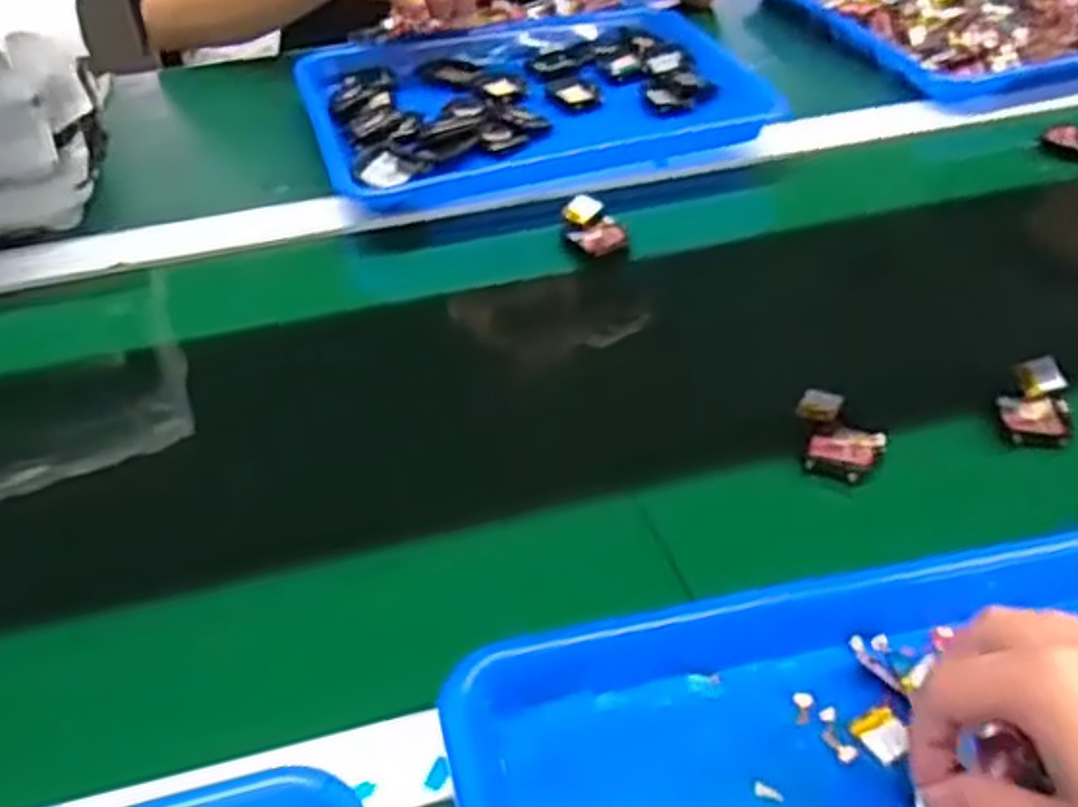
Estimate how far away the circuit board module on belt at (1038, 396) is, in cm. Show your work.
Opposite edges: (1037, 357), (1037, 447)
Actual size ≈ 4.9 cm
Size in pixels = 447 - 357 = 90 px
Focal length ≈ 1080 px
Distance = focal length × actual size / size in pixels = 1080 × 4.9 / 90 = 58.8 cm
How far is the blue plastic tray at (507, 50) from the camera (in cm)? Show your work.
Opposite edges: (316, 144), (772, 86)
Actual size ≈ 36.4 cm
Size in pixels = √((772 - 316)² + (144 - 86)²) = 460 px
Distance = focal length × actual size / size in pixels = 1080 × 36.4 / 460 = 85.5 cm
